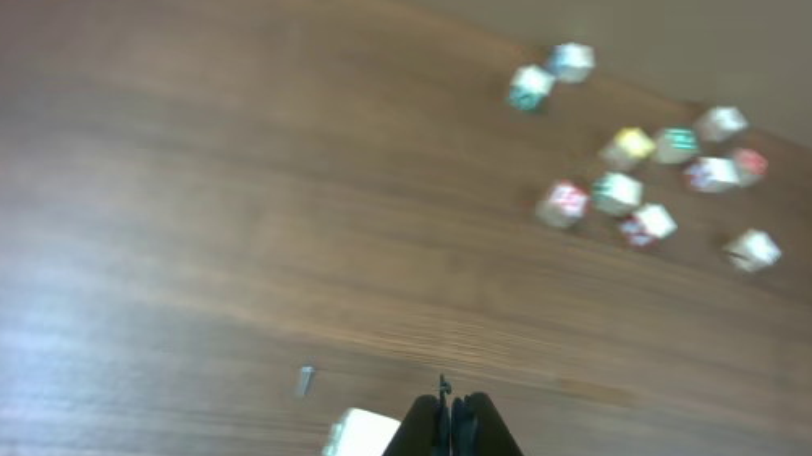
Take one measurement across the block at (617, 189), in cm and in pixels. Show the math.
Real span ≈ 4.3 cm
Endpoints: (617, 173), (617, 215)
Span in the image = 215 - 173 = 42 px
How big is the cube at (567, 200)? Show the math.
Real span ≈ 4.5 cm
Endpoints: (549, 224), (578, 187)
Span in the image = √((578 - 549)² + (224 - 187)²) = 47 px
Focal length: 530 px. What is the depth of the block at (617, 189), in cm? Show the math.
Distance from the camera = focal length · real span / span in the image = 530 · 4.3 / 42 = 54.3 cm
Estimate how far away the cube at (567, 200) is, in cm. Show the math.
Distance from the camera = focal length · real span / span in the image = 530 · 4.5 / 47 = 50.7 cm
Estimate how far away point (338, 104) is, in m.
0.492
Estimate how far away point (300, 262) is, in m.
0.422
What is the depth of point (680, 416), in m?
0.482
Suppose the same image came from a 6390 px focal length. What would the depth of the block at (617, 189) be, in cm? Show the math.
Distance from the camera = focal length · real span / span in the image = 6390 · 4.3 / 42 = 654.2 cm
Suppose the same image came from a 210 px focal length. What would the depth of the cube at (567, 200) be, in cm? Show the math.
Distance from the camera = focal length · real span / span in the image = 210 · 4.5 / 47 = 20.1 cm
